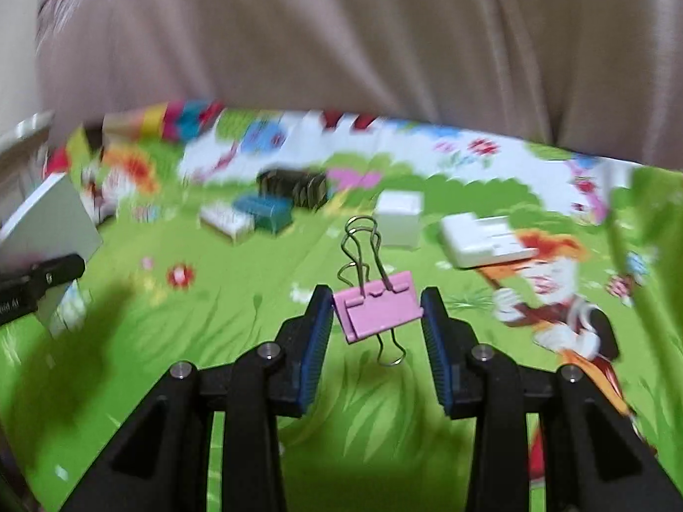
depth at the white cube at (398, 217):
0.274 m
the pink binder clip at (376, 308) vs the black rack at (293, 185) closest:
the pink binder clip
far object the flat white pack at (487, 240) vs the teal block at (264, 212):
the teal block
the white cube at (398, 217) real width:
0.040 m
farthest of the green play mat at (373, 475) and the beige curtain at (422, 29):
the beige curtain
